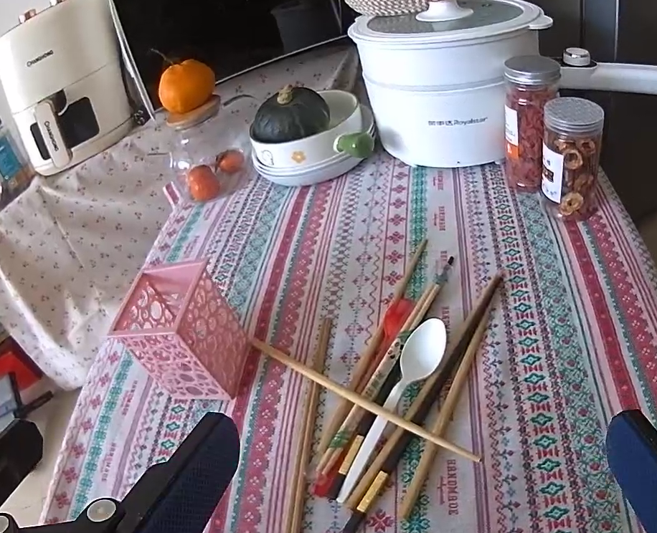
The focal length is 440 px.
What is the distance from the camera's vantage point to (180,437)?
350 millimetres

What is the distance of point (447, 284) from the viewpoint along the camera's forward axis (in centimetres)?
38.9

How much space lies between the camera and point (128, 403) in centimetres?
39.3

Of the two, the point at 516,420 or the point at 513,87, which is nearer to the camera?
the point at 516,420

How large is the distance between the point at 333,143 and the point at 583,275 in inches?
12.64

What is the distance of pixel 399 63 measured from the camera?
42.6 cm

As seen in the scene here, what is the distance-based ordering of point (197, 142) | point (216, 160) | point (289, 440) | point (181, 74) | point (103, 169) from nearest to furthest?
point (289, 440), point (181, 74), point (197, 142), point (216, 160), point (103, 169)

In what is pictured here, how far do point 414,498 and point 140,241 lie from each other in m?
0.718

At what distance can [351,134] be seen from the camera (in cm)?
49.9

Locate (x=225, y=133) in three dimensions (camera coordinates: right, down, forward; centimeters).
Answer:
(-14.8, -18.2, 58.4)

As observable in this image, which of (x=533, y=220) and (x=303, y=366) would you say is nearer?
(x=303, y=366)

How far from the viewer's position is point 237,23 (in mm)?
612

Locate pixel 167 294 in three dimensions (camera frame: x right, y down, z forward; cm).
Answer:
(-14.7, 2.3, 38.1)

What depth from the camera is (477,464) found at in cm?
26.1

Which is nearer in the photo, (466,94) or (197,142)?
(466,94)

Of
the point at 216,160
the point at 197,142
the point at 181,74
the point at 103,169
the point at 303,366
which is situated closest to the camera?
the point at 303,366

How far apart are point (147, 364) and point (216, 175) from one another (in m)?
0.367

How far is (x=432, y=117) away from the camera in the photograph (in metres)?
0.455

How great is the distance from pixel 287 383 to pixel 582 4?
62.8 centimetres

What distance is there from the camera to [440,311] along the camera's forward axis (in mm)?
370

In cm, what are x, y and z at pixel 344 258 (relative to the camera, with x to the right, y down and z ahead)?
(1.6, -0.8, 45.2)

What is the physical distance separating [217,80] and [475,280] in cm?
52.0

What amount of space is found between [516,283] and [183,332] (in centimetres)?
28.1
